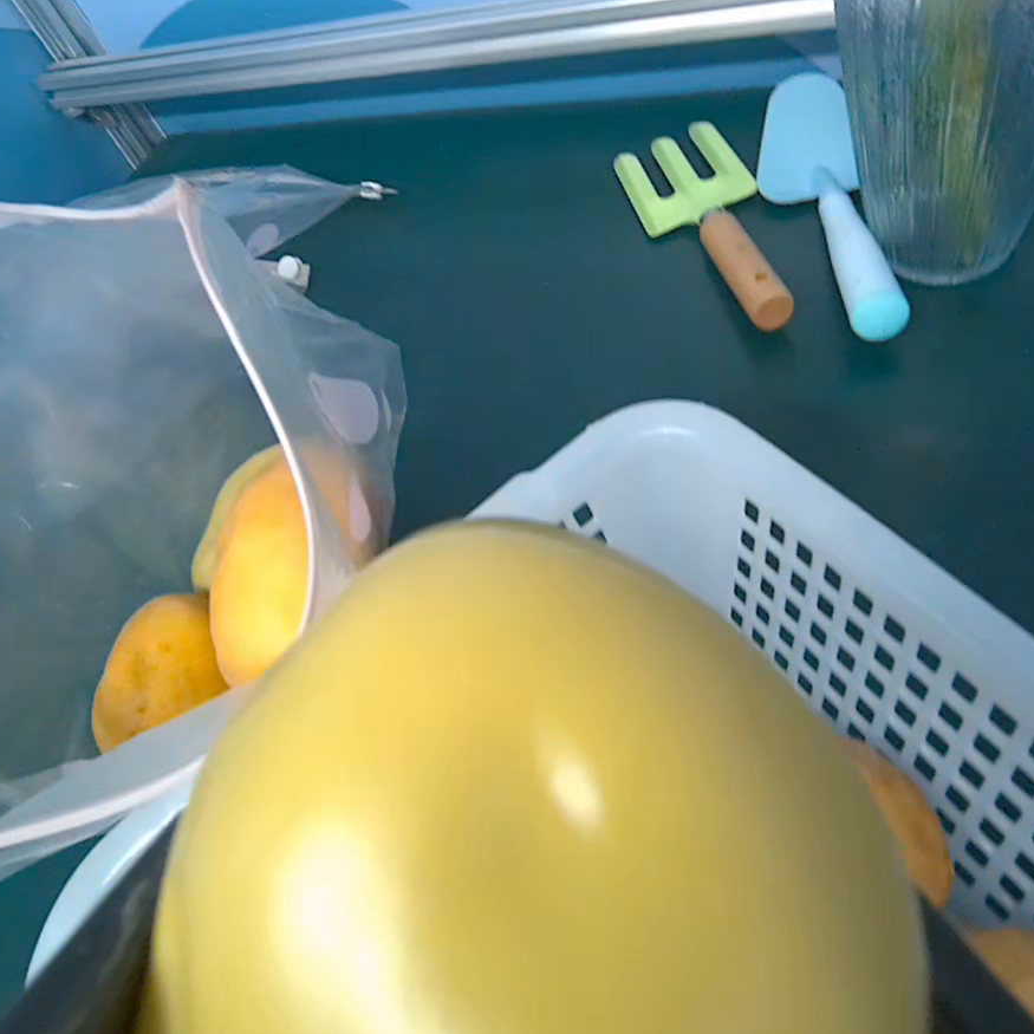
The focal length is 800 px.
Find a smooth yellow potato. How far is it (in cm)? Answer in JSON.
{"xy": [534, 922], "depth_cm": 6.0}
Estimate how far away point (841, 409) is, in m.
0.378
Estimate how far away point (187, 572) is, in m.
0.337
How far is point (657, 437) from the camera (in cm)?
27.7
